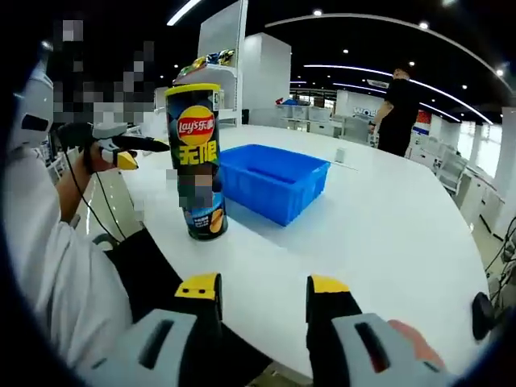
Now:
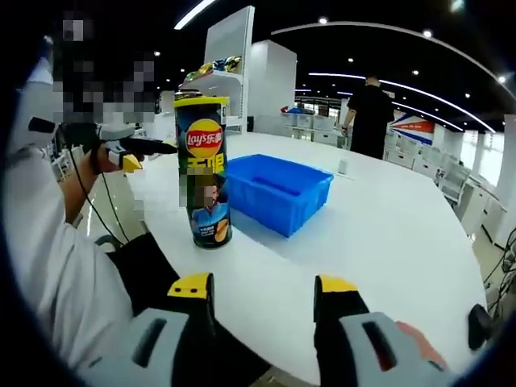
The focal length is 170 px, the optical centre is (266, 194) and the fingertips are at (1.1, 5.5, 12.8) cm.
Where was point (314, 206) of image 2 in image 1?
[311, 194]
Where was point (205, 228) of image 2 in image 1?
[200, 219]
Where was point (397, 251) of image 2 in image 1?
[395, 240]
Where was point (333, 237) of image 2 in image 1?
[331, 226]
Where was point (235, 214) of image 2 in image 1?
[229, 203]
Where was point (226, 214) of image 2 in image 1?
[220, 204]
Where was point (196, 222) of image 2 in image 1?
[190, 212]
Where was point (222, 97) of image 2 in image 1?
[213, 84]
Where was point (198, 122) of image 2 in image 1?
[190, 109]
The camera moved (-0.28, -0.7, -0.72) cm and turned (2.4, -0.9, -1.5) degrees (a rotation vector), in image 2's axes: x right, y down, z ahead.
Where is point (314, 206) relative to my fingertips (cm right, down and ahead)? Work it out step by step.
In image 1: (311, 194)
Lens distortion: small
Without the rotation = (311, 194) rotated by (-2.4, 0.9, 1.5) degrees = (314, 202)
Shift in y = 202 − 206 = -4 px, too small to triangulate
Depth ≈ 31.4 cm
Right of the camera ≈ 9.1 cm
Down from the camera ≈ 2.4 cm
Offset = (right, down, depth) − fingertips = (9.1, 2.4, 31.4) − (1.1, 5.5, 12.8) = (8.0, -3.1, 18.6) cm
If I closed now, would that point be between the fingertips? no
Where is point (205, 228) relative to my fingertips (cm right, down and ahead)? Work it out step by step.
In image 1: (200, 219)
Lens distortion: small
Without the rotation = (200, 219) rotated by (-2.4, 0.9, 1.5) degrees = (202, 224)
Shift in y = 224 − 228 = -4 px, too small to triangulate
Depth ≈ 22.5 cm
Right of the camera ≈ -8.5 cm
Down from the camera ≈ 4.8 cm
Offset = (right, down, depth) − fingertips = (-8.5, 4.8, 22.5) − (1.1, 5.5, 12.8) = (-9.6, -0.7, 9.7) cm
If I closed now, would that point be between the fingertips? no
